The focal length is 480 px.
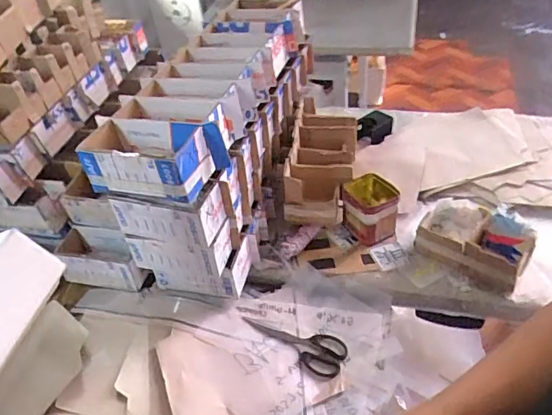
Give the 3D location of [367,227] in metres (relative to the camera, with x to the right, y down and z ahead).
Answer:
(0.170, 0.037, 0.888)

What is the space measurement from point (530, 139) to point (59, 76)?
3.252 ft

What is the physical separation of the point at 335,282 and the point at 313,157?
265mm

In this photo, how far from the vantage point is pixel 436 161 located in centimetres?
103.6

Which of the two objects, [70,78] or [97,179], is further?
[70,78]

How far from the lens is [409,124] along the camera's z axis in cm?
117.3

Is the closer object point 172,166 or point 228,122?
point 172,166

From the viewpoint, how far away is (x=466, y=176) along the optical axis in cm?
100.5

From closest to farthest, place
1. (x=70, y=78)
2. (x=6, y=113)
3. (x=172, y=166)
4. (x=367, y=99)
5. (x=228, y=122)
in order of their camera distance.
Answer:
(x=172, y=166) → (x=228, y=122) → (x=6, y=113) → (x=70, y=78) → (x=367, y=99)

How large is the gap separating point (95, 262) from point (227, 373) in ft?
1.002

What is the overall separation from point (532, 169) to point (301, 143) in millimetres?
477

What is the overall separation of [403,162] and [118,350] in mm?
690

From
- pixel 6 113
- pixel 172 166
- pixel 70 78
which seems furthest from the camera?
pixel 70 78

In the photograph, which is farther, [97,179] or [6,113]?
[6,113]

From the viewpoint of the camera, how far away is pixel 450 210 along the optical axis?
0.894m

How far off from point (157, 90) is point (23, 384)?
503 millimetres

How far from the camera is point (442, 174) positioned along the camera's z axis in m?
1.012

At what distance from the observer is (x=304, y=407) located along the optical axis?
71.5 cm

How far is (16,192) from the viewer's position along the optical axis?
851 millimetres

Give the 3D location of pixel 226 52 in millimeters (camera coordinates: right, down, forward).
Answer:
(-92, -288, 894)

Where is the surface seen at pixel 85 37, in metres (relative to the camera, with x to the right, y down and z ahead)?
(-0.410, -0.365, 1.035)

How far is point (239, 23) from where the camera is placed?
1.000 metres

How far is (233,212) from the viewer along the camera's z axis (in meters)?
0.794
